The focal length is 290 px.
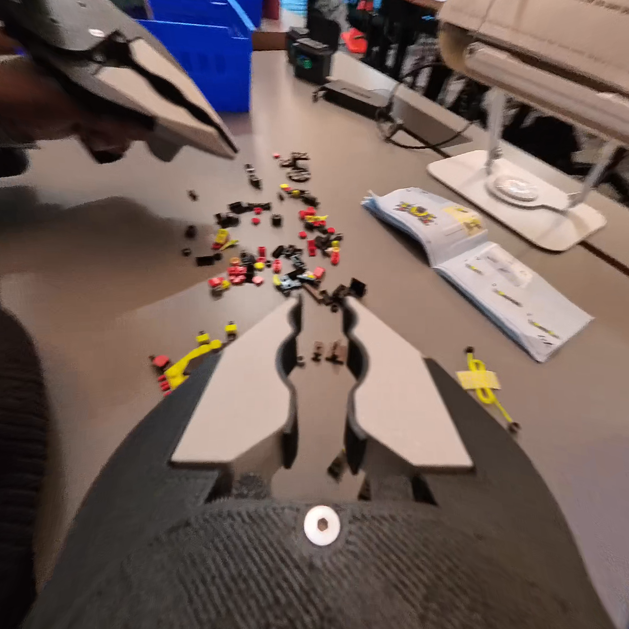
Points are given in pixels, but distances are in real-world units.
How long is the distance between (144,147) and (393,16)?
2255 mm

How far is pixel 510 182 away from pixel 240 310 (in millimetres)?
440

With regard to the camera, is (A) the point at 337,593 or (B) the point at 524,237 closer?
(A) the point at 337,593

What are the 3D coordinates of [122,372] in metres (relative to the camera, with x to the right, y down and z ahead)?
(-0.137, 0.043, 0.214)

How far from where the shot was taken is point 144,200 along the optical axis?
336 mm

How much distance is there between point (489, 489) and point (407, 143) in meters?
0.566

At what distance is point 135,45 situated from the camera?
0.244 meters

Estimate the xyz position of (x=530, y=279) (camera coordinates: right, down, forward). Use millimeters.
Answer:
(241, -37, 315)

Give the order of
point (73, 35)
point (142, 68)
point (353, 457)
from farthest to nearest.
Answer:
point (142, 68) > point (73, 35) > point (353, 457)

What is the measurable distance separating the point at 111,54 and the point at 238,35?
38.9 cm

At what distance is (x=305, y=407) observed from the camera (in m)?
0.209

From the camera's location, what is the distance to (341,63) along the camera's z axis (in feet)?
2.402

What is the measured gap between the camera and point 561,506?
0.182 metres

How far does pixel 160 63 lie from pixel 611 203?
0.624 m

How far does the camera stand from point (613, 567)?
0.164m

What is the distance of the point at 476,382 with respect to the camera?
0.231 metres

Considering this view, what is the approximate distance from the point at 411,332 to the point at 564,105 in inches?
10.63

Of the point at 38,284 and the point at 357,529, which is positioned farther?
the point at 38,284

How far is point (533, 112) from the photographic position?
165.9cm

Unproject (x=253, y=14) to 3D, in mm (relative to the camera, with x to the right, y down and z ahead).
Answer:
(-139, -697, 713)

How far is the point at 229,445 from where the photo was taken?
0.217 ft

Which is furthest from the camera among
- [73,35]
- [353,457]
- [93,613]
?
[73,35]

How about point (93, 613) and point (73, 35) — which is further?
point (73, 35)
